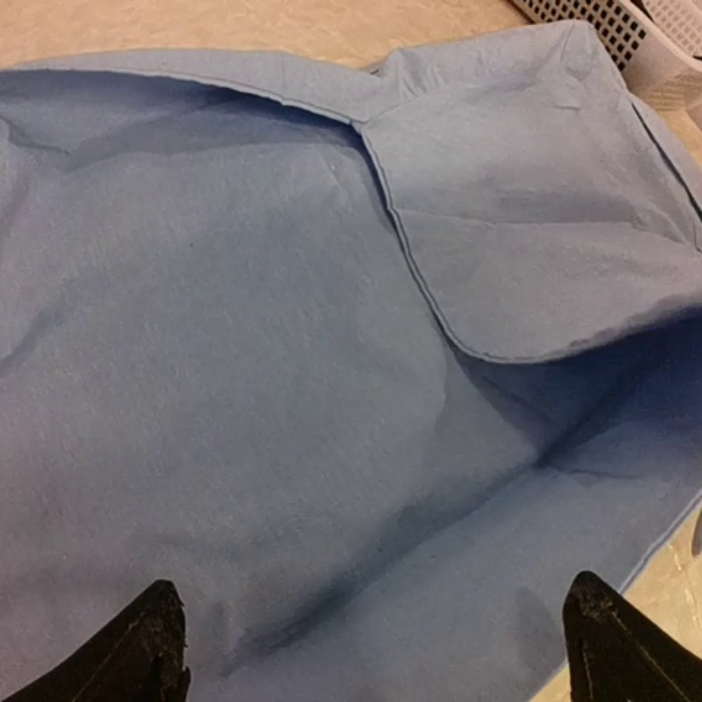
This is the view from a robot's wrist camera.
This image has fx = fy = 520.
For the fingers to line up with the blue cloth at <357, 354>, the hand should shift 0.005 m to the left.
To be level with the blue cloth at <357, 354>, the gripper must still advance 0.147 m.
